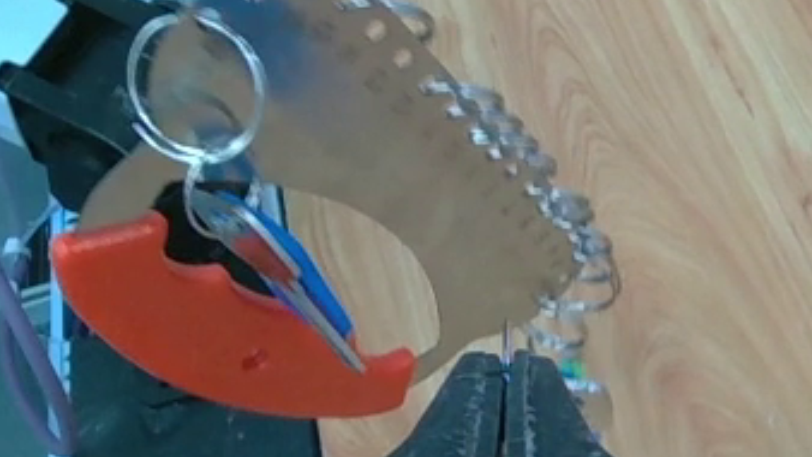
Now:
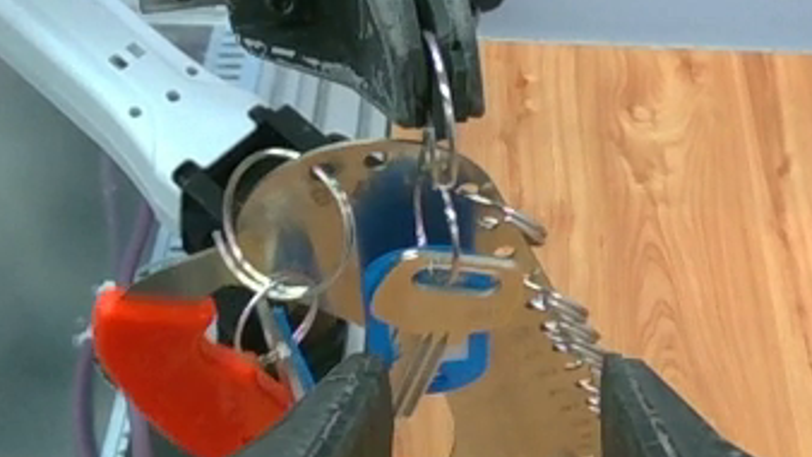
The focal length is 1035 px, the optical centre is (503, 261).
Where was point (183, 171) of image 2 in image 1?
[2, 74]
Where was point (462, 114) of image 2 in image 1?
moved
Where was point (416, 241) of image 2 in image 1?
moved
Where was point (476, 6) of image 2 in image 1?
moved
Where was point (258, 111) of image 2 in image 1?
out of view
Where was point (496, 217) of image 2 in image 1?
moved
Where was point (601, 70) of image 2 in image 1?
out of view
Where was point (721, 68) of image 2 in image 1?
out of view
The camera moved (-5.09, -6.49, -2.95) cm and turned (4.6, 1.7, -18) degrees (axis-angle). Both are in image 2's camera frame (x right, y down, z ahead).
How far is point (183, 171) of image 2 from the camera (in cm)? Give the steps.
In image 1: (2, 74)
Lens distortion: small
Corrected for the turn = (2, 74) rotated by (-4.6, -1.7, 18) degrees = (43, 6)
Parallax in y = 6 - 171 = -165 px
Pixels from centre = 6 - 261 = -255 px
Depth = (focal length * move down - pixels from centre * move ahead) / parallax = (1035 * (-6.49) - (-255) * (-2.95)) / (-165) = (-6717.15 - 752.25) / (-165) = -7469.4 / (-165) = 45.3 cm
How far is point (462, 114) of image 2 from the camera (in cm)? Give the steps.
In image 1: it moved, so can't triangulate
Depth ~ 15.4 cm
